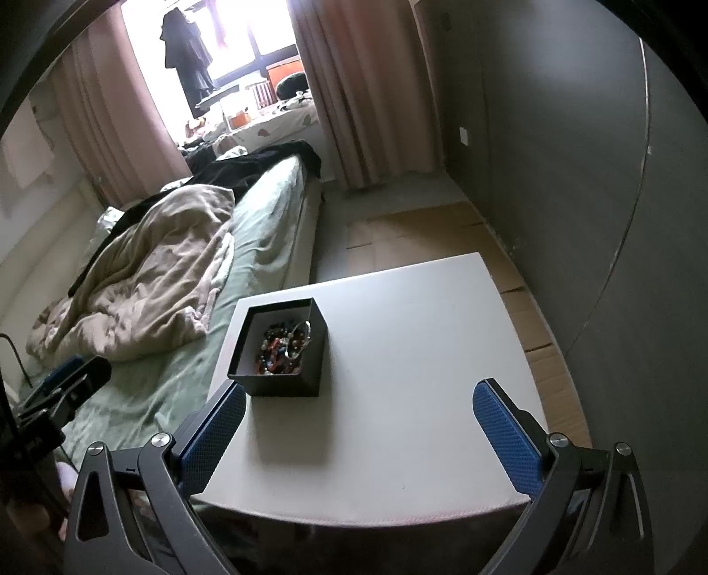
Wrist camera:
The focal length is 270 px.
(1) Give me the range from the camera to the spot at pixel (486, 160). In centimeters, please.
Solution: 91.6
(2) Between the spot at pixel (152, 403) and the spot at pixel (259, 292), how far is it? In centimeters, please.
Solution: 34.0
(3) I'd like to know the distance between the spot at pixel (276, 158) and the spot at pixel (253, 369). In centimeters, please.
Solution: 107.5
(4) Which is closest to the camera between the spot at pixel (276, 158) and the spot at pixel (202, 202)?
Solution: spot at pixel (202, 202)
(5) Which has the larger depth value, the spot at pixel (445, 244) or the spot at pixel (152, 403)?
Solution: spot at pixel (445, 244)
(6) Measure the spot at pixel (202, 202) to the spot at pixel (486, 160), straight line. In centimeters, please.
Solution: 104.8
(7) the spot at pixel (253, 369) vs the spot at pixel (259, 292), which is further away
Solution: spot at pixel (259, 292)
